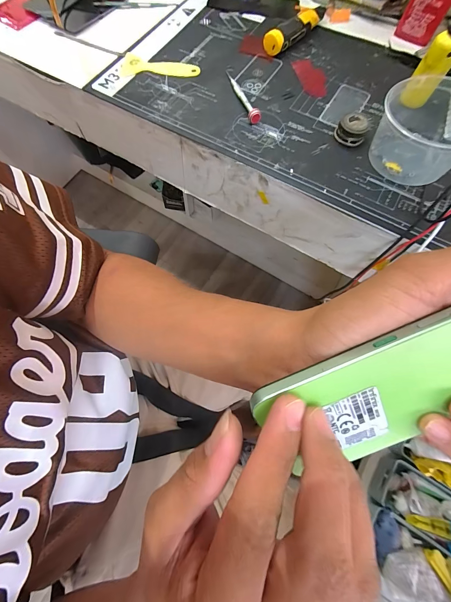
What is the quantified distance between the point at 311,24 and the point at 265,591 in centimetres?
67.0

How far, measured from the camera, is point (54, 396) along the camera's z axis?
0.198 metres

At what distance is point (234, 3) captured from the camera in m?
0.488

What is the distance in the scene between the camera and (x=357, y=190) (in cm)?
35.5

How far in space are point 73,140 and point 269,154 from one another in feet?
3.758

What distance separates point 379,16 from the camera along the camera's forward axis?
1.530ft

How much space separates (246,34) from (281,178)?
31.5cm

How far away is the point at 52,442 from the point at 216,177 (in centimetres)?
38.0

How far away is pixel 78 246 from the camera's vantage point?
0.237m

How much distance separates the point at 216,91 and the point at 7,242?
1.275 ft

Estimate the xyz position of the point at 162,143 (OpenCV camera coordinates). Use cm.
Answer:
(-9.9, -24.4, 40.5)

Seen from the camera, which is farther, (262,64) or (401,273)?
(262,64)

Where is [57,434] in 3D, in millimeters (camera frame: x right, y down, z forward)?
(-129, 101, 205)

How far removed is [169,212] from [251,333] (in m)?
1.113

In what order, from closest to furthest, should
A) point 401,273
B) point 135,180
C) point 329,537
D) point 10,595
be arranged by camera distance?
1. point 329,537
2. point 401,273
3. point 10,595
4. point 135,180

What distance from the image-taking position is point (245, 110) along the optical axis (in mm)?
391

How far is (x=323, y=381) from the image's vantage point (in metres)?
0.130

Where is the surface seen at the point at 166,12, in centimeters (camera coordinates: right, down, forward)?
(-10.8, -52.3, 46.8)

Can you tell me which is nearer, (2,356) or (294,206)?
(2,356)

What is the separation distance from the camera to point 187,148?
0.390m

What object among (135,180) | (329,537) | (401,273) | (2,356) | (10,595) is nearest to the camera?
(329,537)

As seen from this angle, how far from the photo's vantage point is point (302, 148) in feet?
1.235

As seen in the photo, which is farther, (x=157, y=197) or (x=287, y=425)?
(x=157, y=197)
